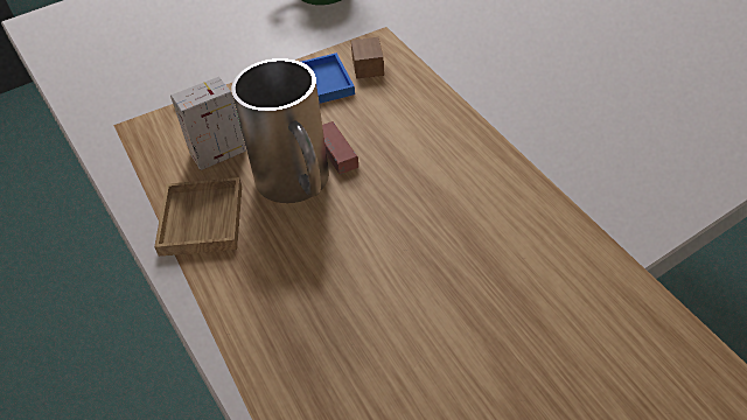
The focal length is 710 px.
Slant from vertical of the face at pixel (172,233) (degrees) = 90
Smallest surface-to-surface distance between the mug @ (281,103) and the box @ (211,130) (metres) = 0.025
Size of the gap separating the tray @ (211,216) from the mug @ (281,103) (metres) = 0.012
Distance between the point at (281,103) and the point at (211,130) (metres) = 0.071
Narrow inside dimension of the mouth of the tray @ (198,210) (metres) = 0.061
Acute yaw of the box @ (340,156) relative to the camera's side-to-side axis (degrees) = 64
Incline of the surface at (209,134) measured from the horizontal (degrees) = 90
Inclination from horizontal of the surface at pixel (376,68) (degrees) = 90
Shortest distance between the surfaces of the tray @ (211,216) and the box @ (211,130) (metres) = 0.027
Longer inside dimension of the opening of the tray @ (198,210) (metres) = 0.069
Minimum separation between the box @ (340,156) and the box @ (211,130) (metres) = 0.068
